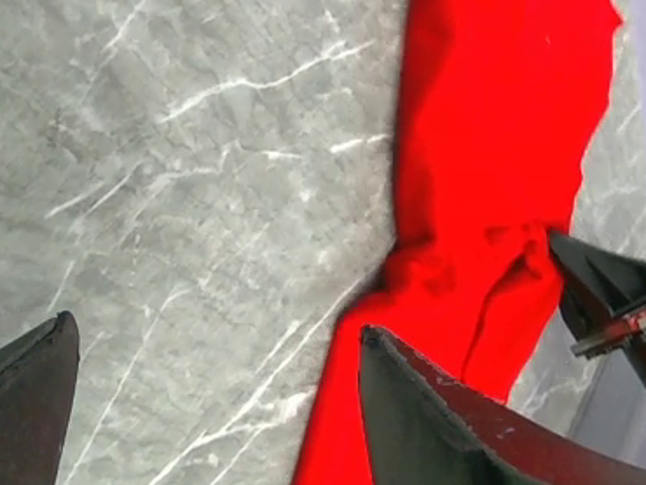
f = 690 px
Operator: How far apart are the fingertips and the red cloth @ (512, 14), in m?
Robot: 0.315
